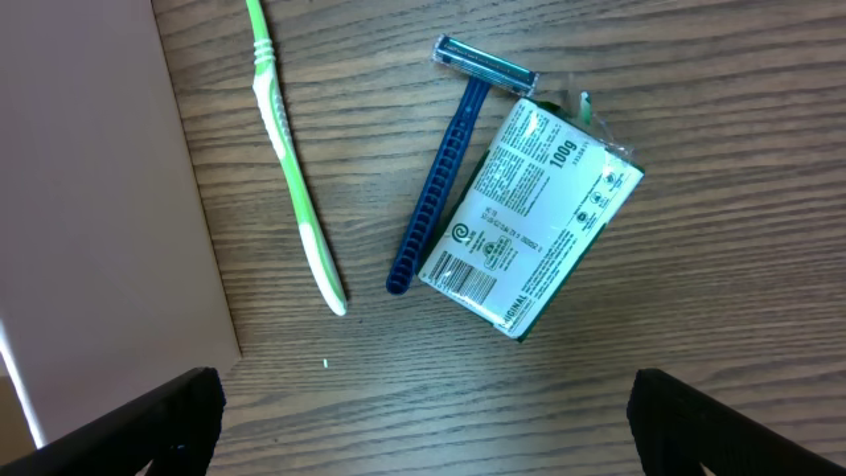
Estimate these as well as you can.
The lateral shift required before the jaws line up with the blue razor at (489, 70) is 2.8 centimetres to the right.
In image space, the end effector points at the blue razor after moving up.
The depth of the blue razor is 17.1 centimetres.
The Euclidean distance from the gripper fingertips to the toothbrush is 15.4 centimetres.
